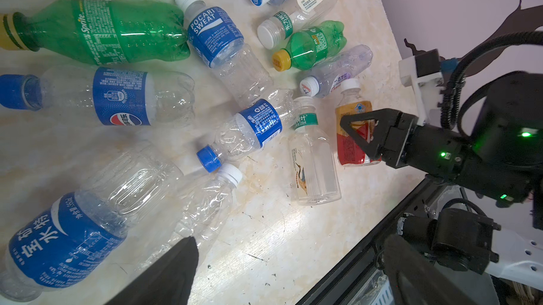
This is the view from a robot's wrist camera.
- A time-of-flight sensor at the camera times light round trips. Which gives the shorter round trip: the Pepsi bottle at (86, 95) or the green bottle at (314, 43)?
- the Pepsi bottle
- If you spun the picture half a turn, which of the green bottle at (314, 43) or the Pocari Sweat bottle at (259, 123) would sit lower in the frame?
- the green bottle
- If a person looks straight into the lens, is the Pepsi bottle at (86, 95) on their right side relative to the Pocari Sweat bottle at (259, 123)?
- yes
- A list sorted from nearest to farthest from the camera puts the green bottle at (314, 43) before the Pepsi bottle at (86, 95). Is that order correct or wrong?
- wrong
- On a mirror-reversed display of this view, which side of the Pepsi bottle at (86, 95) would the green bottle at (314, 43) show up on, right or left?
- left
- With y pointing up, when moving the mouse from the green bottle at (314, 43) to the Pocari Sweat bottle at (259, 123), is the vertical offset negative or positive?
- negative
